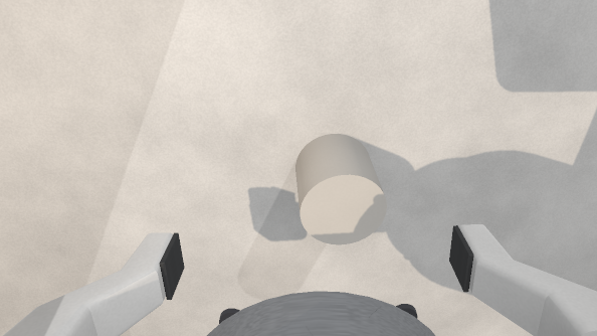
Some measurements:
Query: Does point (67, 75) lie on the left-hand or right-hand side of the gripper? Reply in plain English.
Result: To center on point (67, 75), the arm must translate left.
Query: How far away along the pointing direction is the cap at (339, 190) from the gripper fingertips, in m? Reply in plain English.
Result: Measured along the approach axis, the fingertips are short of the cap at (339, 190) by 0.019 m.
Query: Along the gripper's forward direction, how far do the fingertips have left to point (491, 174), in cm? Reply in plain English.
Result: Along where the gripper points, the separation between its tips and point (491, 174) is 5.8 cm.
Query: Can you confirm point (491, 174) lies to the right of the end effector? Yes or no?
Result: Yes.
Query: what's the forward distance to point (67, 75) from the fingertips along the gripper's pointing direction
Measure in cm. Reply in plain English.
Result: Ignoring sideways offset, point (67, 75) is ahead of the fingertips along the tool axis by 3.9 cm.
